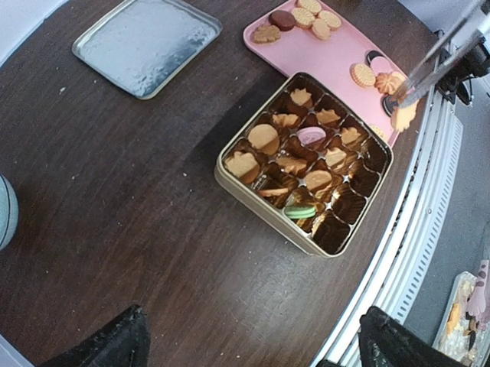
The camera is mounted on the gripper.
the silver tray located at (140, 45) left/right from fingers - Left by 17.5 centimeters.
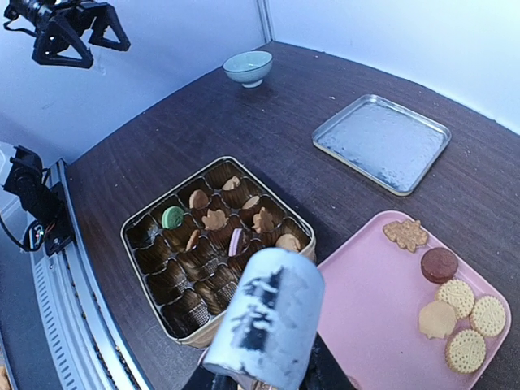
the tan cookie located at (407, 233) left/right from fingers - Right by 16.6 centimeters.
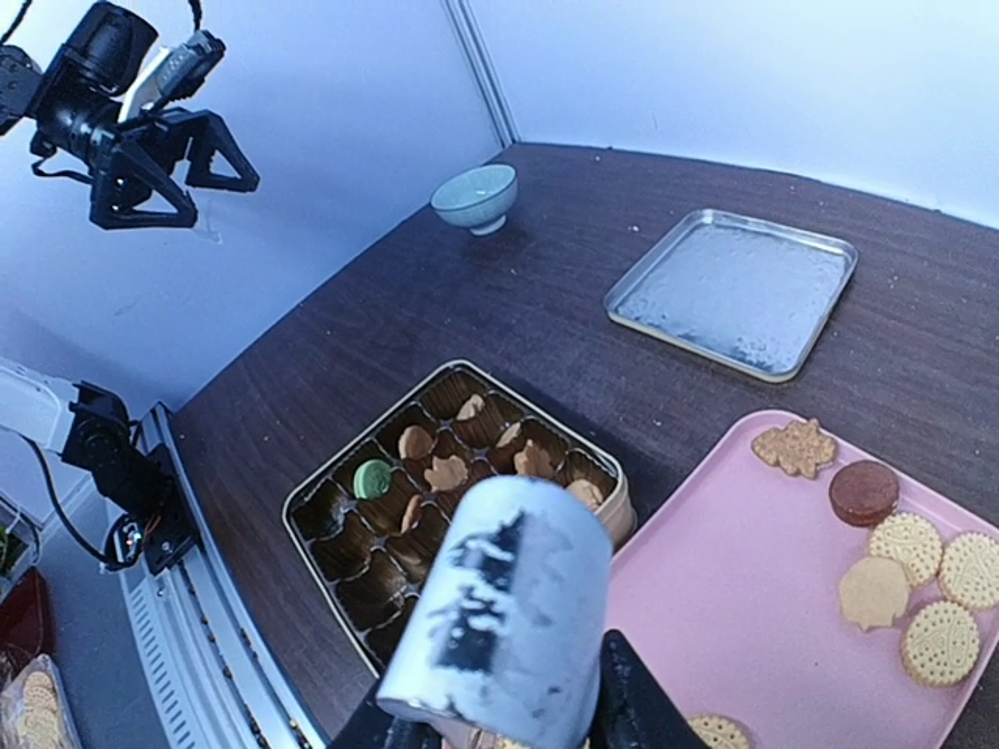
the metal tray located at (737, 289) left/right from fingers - Right by 19.8 centimeters.
